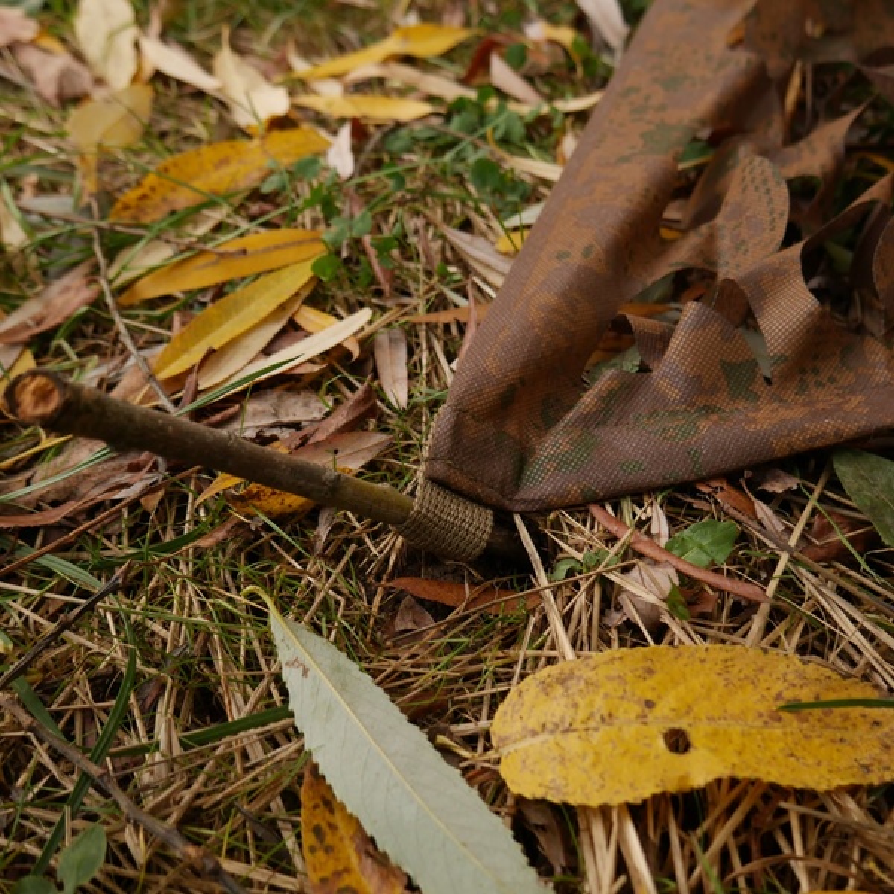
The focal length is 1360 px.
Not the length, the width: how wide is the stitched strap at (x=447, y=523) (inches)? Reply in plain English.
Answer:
Probably around 0.8 inches.
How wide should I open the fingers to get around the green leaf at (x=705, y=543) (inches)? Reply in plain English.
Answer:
I'd put it at 0.4 inches.
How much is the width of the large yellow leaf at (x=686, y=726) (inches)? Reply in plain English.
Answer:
1.2 inches
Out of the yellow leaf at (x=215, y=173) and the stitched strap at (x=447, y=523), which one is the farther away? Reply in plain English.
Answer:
The farther one is the yellow leaf.
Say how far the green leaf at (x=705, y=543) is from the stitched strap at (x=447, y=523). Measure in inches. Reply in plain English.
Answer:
My estimate is 2.5 inches.
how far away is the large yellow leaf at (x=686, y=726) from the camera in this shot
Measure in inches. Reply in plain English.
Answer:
Close to 11.7 inches.
